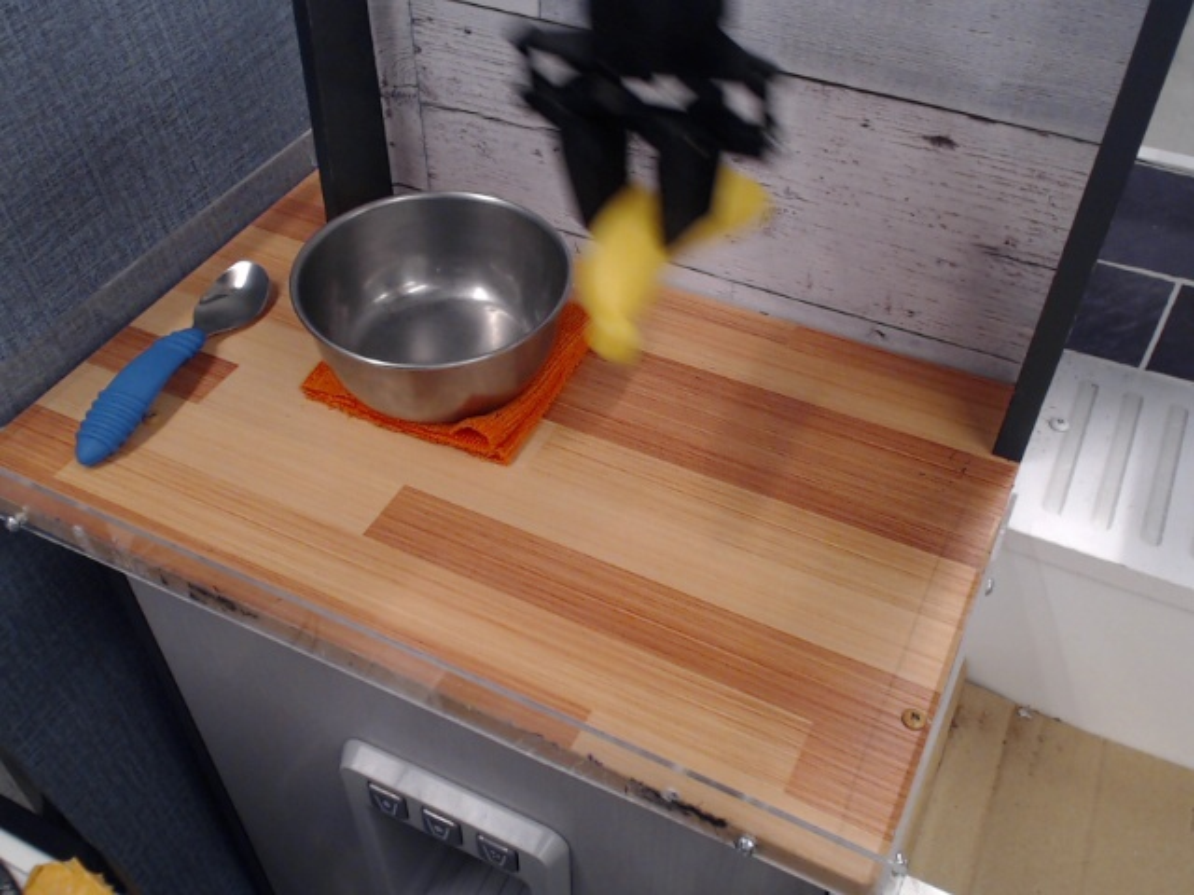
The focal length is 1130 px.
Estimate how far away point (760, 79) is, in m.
0.34
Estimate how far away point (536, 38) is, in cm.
39.0
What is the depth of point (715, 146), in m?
0.37
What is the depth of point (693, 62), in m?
0.36
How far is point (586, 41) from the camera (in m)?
0.36
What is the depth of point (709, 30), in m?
0.37
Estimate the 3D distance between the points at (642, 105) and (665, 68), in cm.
2.5
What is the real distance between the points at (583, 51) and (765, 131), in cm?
6.9
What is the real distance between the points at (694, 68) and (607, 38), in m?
0.03
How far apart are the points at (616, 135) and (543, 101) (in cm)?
3.2
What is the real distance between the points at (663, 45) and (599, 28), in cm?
2.1
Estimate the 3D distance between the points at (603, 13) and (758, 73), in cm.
5.2
